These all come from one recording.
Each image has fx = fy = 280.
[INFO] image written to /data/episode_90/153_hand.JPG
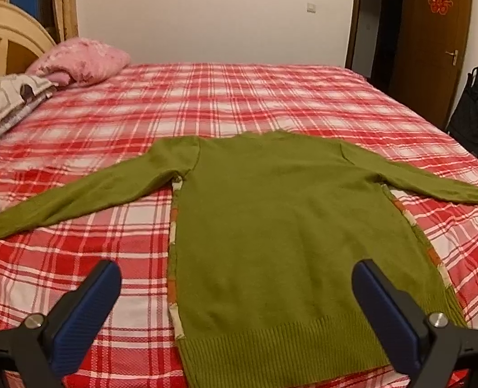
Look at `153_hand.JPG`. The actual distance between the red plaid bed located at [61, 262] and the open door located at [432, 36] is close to 3081 millimetres.
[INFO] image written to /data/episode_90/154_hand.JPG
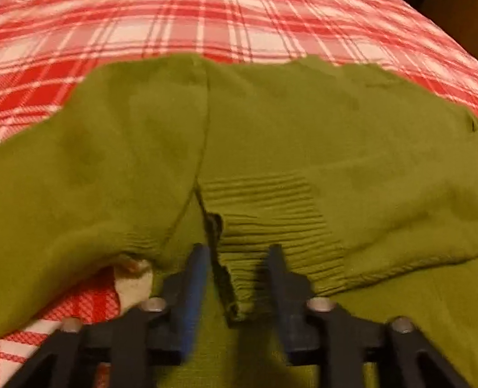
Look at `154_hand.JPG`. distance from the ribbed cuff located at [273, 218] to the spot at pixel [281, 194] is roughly 17 millimetres
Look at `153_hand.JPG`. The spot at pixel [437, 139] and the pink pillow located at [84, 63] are 1446 millimetres apart.
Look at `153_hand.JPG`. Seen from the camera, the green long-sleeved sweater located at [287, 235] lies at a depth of 384 millimetres.
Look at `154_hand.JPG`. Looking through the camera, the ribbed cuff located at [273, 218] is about 137 millimetres away.
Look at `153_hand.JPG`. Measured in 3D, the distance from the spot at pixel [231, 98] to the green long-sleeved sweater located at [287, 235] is 634 millimetres.
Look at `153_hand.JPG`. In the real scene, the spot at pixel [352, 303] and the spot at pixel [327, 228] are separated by 126 millimetres, point to point.
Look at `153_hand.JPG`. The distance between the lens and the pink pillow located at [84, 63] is 991 millimetres.
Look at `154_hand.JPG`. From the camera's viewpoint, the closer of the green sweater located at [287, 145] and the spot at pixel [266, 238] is the spot at pixel [266, 238].
